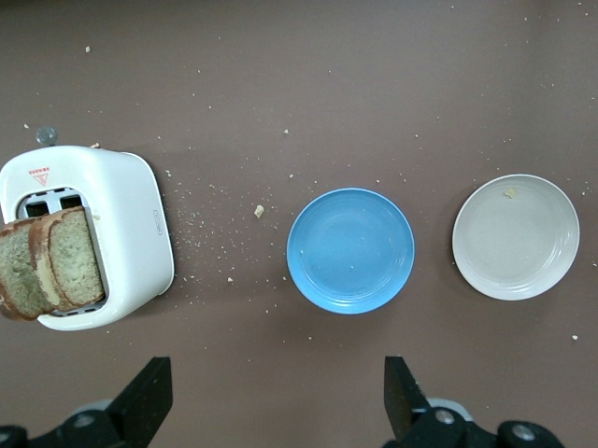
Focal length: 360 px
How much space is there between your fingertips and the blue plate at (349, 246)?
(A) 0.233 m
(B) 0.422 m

(B)

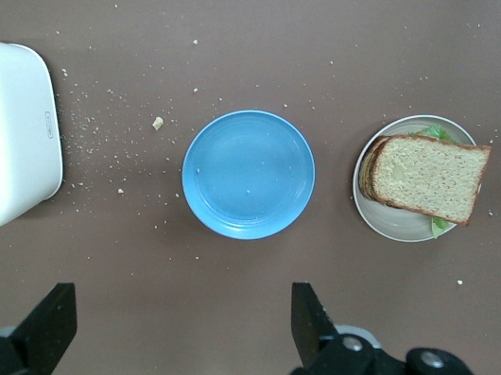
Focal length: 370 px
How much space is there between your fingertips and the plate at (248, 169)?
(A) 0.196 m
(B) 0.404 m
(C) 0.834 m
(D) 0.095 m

(B)

